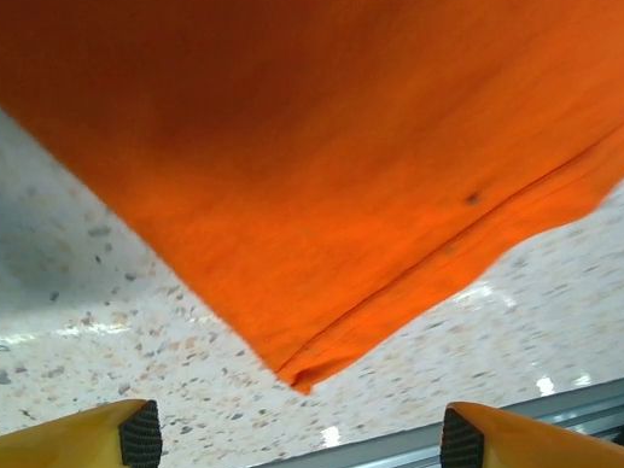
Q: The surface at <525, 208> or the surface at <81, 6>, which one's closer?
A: I'd say the surface at <81, 6>.
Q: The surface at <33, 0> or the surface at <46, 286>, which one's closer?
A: I'd say the surface at <33, 0>.
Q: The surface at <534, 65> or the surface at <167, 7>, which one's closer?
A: I'd say the surface at <167, 7>.
